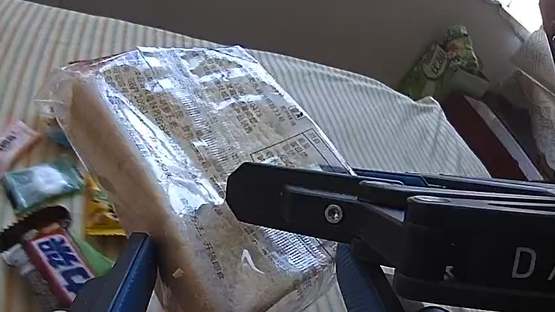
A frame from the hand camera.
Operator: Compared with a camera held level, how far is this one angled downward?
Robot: ~36°.
